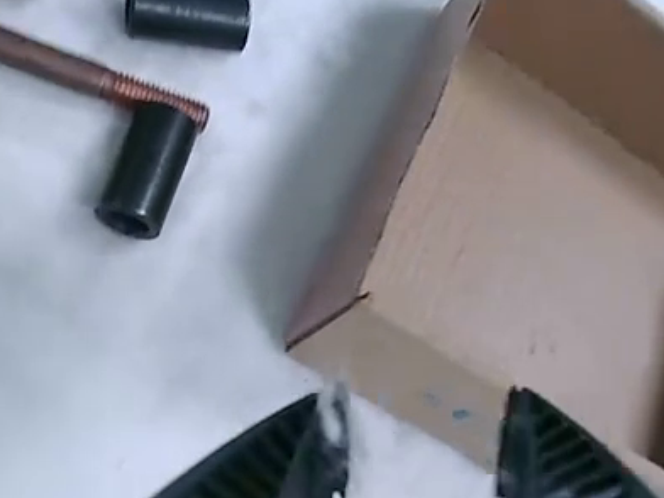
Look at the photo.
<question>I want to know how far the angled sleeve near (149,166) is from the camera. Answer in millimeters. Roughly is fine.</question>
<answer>204</answer>
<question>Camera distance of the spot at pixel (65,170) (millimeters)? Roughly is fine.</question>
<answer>214</answer>
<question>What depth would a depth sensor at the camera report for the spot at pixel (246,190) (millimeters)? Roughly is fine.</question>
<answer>232</answer>
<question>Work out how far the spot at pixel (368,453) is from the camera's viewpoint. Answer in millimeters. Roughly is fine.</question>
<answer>230</answer>
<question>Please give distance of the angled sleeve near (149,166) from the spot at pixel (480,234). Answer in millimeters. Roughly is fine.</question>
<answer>112</answer>
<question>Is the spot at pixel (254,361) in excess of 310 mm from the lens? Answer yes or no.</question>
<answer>no</answer>
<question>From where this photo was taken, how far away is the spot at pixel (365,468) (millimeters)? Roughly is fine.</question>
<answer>229</answer>
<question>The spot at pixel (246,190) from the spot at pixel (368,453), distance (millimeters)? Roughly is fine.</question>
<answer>88</answer>
